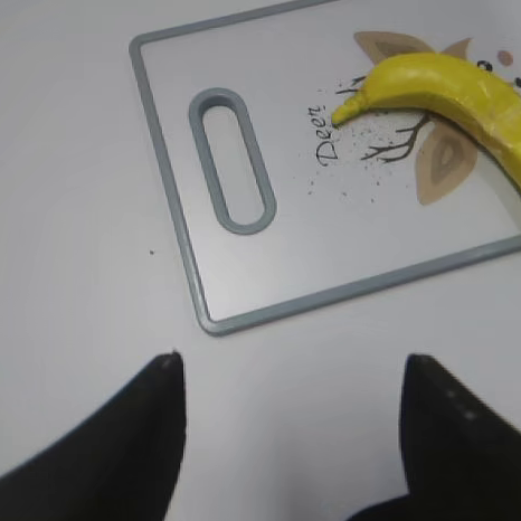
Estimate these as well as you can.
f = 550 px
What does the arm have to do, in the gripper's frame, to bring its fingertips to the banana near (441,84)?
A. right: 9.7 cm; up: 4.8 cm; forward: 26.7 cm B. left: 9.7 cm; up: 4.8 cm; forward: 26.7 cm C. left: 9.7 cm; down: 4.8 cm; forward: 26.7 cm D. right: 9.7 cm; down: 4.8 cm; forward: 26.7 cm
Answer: A
